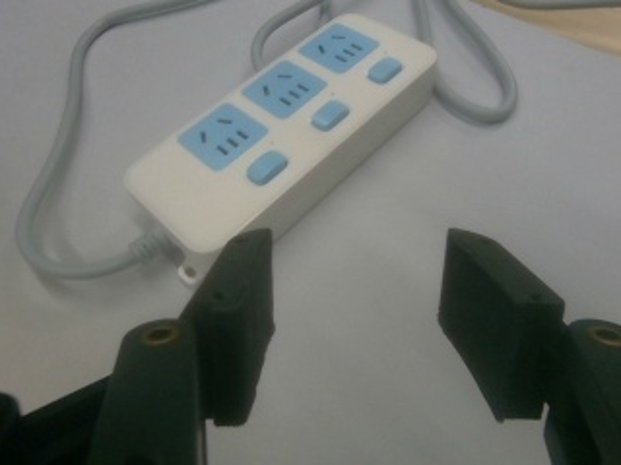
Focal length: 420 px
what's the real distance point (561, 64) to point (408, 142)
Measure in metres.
0.113m or so.
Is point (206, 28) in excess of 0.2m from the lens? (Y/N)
Y
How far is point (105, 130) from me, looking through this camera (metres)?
I'd say 0.262m.
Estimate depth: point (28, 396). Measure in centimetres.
Roughly 18.2cm from the viewpoint.
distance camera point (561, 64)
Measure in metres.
Looks like 0.250m.
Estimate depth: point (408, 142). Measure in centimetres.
Close to 23.1cm.
